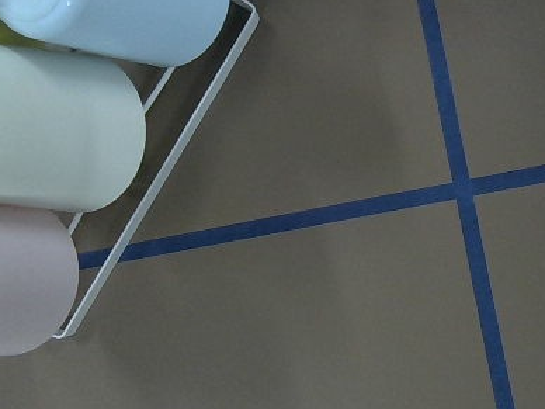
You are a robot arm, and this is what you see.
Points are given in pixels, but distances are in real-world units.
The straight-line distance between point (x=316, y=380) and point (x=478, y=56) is 210 mm.
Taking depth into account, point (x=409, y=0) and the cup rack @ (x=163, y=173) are 178 mm apart.
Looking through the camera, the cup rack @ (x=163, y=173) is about 395 mm away.
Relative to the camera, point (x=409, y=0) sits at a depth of 384 mm.
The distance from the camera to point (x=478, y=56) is 375 mm.
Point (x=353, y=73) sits 386 mm from the camera.
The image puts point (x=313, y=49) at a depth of 391 mm.
